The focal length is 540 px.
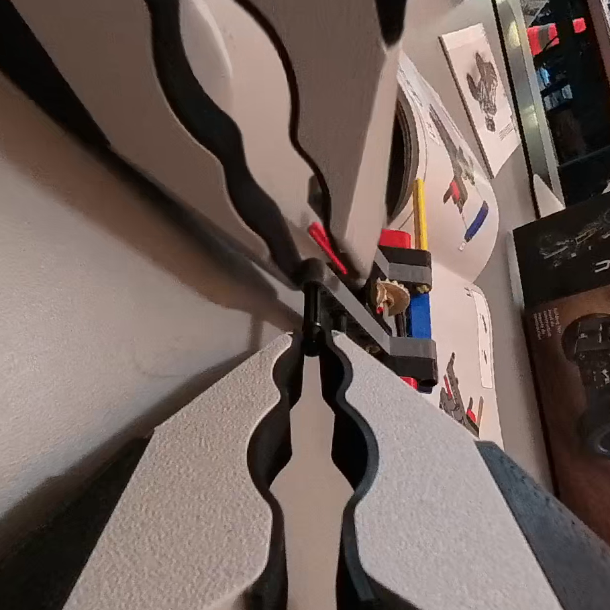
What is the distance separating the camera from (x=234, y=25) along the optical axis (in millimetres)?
201

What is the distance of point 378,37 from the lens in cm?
10.8

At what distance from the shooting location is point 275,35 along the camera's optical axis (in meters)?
0.112

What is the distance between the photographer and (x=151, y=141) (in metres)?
0.127

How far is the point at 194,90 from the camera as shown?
0.131m

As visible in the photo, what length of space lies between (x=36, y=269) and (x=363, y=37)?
7.7cm

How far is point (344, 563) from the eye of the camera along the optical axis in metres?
0.070

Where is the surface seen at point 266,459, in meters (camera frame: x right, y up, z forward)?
(-0.008, -0.031, 0.102)

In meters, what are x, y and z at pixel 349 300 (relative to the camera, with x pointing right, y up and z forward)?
(0.013, 0.000, 0.163)

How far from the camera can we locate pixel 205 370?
139 mm

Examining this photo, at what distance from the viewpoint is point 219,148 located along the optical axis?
0.129 meters

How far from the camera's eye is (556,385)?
36.7 centimetres

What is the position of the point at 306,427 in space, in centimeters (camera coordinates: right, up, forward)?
(0.0, -3.9, 16.4)
